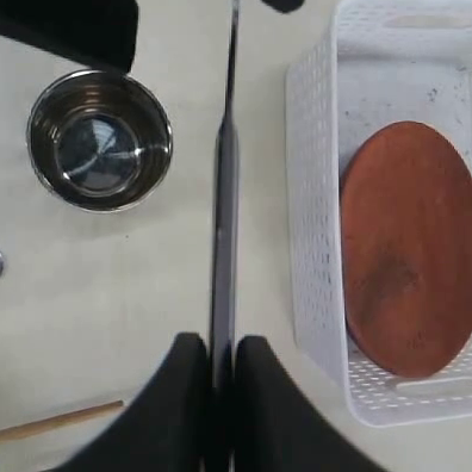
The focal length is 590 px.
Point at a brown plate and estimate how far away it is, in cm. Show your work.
Pixel: (414, 233)
Edge pixels: (410, 121), (419, 376)
Apparent span = √((419 - 410)² + (376 - 121)²) = 255 px
Actual span ≈ 14.7 cm
Depth = focal length · actual span / apparent span = 590 · 14.7 / 255 = 34.0 cm
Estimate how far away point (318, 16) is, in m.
0.37
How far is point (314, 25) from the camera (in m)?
0.37
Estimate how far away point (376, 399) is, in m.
0.32
